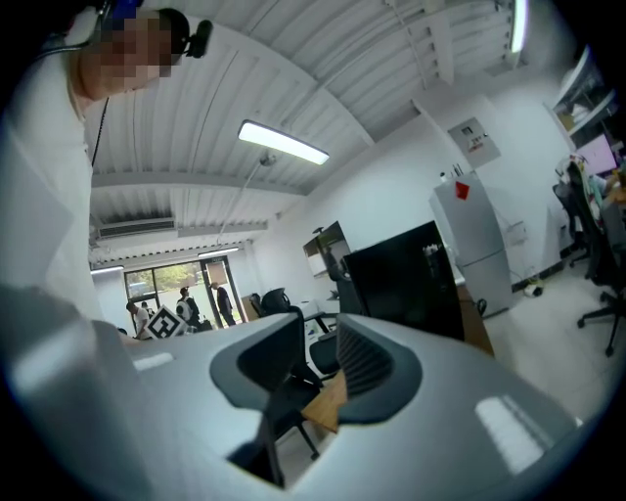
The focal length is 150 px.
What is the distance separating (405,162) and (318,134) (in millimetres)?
1269

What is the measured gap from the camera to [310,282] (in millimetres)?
3116

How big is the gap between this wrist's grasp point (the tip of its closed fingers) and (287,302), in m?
0.990

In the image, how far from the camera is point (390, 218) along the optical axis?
1958mm

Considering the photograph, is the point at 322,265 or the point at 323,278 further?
the point at 323,278

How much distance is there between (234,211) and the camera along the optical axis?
2.805 meters

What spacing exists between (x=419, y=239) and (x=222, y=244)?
477.1 centimetres

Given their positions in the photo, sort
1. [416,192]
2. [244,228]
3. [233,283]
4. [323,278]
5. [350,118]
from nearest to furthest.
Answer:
[350,118]
[416,192]
[323,278]
[244,228]
[233,283]

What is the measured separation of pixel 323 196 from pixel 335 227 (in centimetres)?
100.4

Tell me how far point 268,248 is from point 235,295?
6.108 ft

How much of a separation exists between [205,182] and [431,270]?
7.681ft

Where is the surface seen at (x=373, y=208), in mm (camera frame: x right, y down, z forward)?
(892, -540, 2122)

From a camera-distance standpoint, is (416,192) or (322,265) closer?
(416,192)

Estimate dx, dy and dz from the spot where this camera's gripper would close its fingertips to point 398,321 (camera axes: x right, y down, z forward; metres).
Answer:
(0.322, 0.238, 0.364)

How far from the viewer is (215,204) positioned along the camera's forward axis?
228.7 centimetres

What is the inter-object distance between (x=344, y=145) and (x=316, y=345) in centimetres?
269.7

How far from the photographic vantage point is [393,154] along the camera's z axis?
180.2 centimetres

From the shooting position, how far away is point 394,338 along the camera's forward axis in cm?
6.0

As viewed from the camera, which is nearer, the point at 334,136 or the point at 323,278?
the point at 334,136

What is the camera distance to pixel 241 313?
3.989 metres

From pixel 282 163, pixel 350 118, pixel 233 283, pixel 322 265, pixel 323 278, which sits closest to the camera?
pixel 350 118

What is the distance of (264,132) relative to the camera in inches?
44.20

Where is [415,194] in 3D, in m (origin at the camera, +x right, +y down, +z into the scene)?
(1.347, -0.671, 1.688)

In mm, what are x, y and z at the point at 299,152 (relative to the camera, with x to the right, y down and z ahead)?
(-173, -1066, 1531)

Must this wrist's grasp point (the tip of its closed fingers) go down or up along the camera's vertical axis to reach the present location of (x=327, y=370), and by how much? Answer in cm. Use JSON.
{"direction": "down", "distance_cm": 88.1}

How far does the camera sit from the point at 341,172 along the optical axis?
241.7cm

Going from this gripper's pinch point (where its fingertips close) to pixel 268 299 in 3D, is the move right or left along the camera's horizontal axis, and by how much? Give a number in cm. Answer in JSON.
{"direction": "left", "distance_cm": 34.5}
